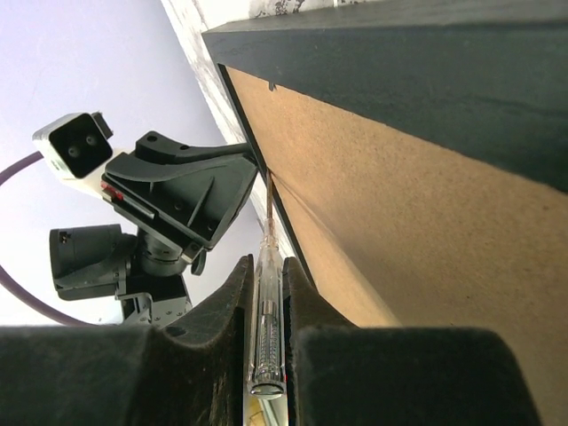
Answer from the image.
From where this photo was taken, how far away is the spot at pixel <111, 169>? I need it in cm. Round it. about 26 centimetres
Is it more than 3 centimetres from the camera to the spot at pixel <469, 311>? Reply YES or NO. YES
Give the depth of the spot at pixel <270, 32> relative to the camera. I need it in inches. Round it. about 3 inches
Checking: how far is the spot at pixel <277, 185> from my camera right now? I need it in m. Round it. about 0.22 metres
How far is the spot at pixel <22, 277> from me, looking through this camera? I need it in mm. about 687 millimetres
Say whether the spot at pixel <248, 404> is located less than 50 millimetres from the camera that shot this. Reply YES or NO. NO
